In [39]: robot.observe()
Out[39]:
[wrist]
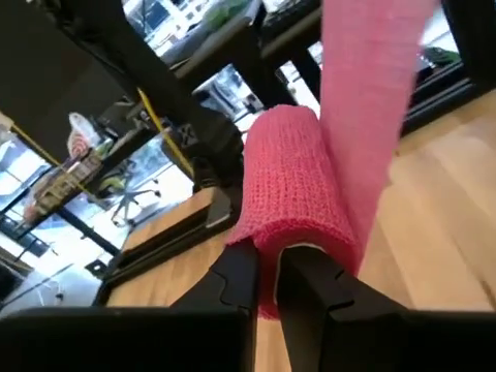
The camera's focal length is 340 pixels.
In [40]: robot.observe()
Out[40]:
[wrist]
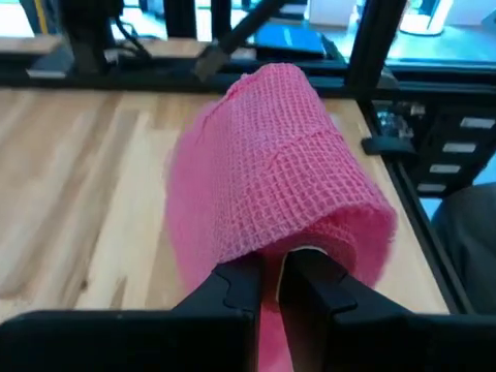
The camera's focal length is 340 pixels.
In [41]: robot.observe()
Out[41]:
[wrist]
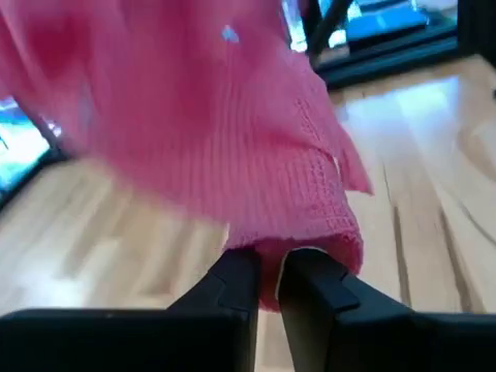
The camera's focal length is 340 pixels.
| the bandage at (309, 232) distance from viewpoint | 0.09 m |
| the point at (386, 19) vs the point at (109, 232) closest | the point at (109, 232) |
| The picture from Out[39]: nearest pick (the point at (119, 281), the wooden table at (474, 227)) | the wooden table at (474, 227) |
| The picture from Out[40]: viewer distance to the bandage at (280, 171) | 0.10 m |
